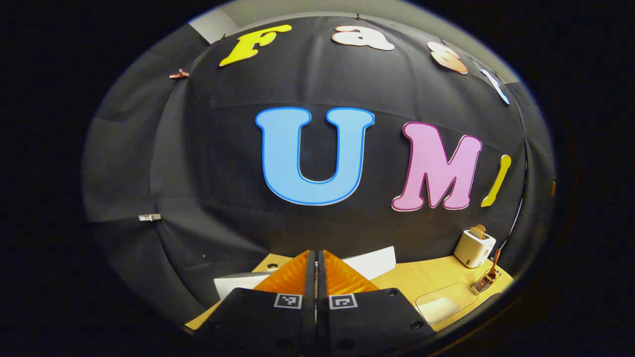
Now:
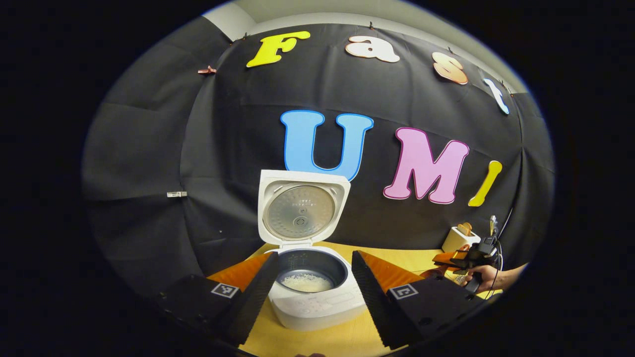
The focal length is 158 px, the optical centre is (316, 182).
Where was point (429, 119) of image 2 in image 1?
[438, 111]
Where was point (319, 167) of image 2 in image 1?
[308, 180]
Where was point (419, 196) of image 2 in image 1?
[433, 204]
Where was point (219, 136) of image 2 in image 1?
[190, 147]
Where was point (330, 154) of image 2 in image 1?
[321, 161]
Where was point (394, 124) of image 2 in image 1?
[399, 118]
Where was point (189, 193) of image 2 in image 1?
[163, 215]
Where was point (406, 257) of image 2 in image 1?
[417, 269]
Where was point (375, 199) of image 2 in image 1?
[382, 213]
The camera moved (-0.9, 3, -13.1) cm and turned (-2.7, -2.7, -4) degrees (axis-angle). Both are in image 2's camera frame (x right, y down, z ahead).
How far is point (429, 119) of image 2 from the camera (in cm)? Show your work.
Same point in image 1: (438, 111)
Lens distortion: too large to triangulate
Estimated depth ≈ 45.8 cm
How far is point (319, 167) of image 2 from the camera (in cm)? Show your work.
Same point in image 1: (308, 180)
Lens distortion: small
Without the rotation = (308, 180) rotated by (2.7, 2.7, 4) degrees = (316, 172)
Parallax in y = 172 − 167 = 5 px, too small to triangulate
Estimated depth ≈ 58.4 cm
